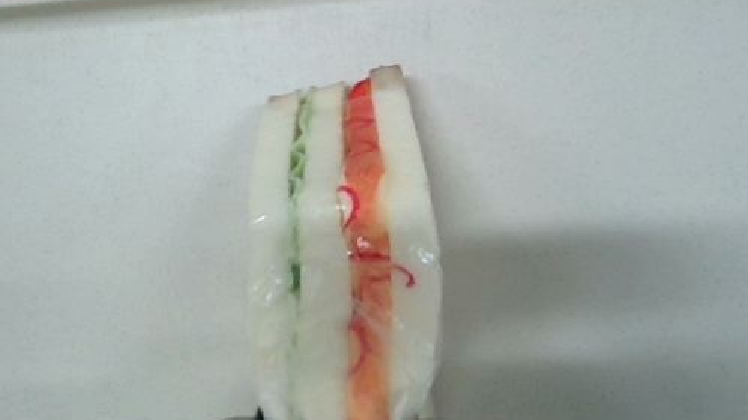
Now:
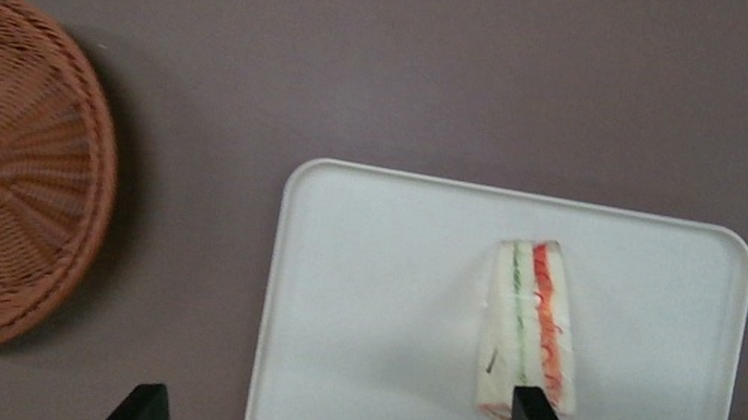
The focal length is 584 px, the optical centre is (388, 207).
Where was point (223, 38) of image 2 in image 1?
out of view
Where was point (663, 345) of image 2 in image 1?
[691, 235]
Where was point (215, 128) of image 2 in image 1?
out of view
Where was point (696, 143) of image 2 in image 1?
out of view
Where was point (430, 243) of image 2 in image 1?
[137, 143]
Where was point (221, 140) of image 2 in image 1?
out of view
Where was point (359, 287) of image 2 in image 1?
[20, 274]
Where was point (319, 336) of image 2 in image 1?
out of view
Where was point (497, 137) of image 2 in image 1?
out of view
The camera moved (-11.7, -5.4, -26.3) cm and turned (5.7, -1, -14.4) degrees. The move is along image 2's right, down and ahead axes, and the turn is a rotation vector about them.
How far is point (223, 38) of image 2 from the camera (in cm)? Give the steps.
Match in image 1: out of view, so can't triangulate
Estimated depth ~ 49.7 cm
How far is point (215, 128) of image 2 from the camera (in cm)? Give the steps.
Match in image 1: out of view, so can't triangulate
Estimated depth ~ 49.6 cm
